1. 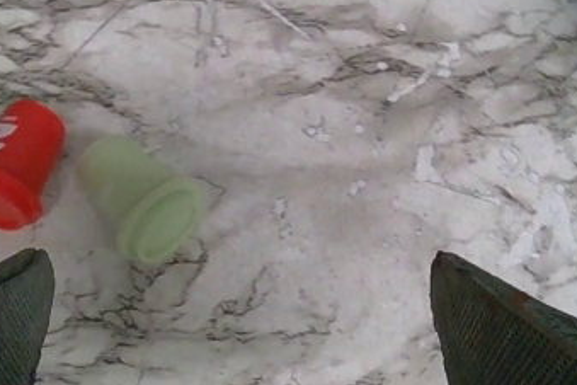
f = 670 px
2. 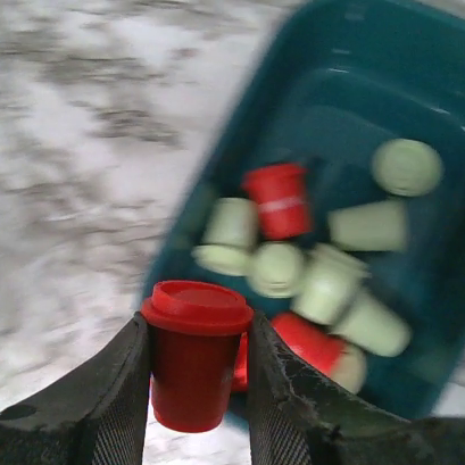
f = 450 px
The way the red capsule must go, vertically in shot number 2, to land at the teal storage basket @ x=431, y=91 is up.
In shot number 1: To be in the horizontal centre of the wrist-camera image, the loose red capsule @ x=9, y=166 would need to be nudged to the right.
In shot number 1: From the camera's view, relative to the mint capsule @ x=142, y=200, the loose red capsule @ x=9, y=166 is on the left.
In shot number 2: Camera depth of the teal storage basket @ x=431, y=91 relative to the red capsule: farther.
